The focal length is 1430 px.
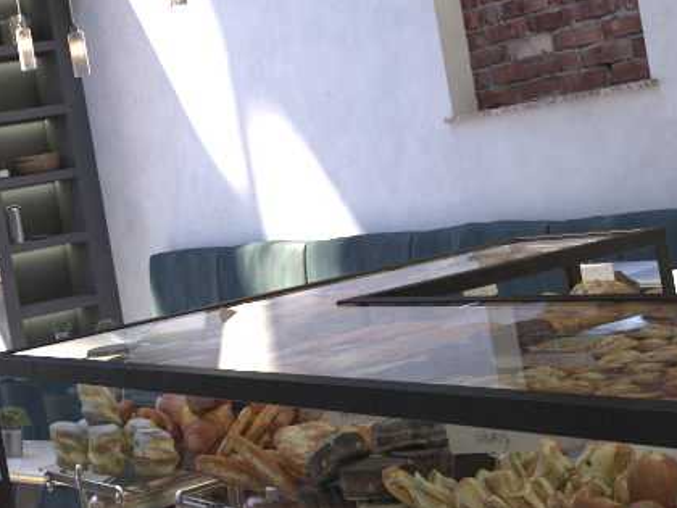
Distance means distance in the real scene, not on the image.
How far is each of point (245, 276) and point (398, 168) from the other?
134cm

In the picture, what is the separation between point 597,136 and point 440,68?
0.94 m

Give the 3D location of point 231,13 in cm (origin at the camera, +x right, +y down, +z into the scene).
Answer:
(-58, -130, 765)

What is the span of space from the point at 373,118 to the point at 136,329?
4413 mm

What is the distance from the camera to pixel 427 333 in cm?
182

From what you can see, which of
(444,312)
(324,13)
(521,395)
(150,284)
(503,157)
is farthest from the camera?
(150,284)

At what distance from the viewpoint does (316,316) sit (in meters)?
2.21

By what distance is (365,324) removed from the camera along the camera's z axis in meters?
2.01

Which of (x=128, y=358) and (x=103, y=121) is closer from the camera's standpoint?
(x=128, y=358)

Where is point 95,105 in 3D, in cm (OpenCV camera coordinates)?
(-158, -97, 922)

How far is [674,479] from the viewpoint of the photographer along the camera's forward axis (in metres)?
1.14

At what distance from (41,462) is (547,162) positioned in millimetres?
3910

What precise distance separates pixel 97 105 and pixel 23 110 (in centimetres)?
48

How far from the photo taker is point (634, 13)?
5543 mm

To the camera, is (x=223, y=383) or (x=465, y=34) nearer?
(x=223, y=383)

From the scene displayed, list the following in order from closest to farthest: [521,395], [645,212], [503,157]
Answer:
[521,395] → [645,212] → [503,157]

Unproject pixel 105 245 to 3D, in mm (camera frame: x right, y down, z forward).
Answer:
(-1540, -51, 9374)

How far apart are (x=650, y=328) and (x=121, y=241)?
7873mm

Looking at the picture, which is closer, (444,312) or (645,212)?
(444,312)

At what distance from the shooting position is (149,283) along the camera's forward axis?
9027mm

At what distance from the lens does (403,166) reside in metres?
6.65

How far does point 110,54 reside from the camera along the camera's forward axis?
891cm

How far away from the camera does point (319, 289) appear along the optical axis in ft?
8.71
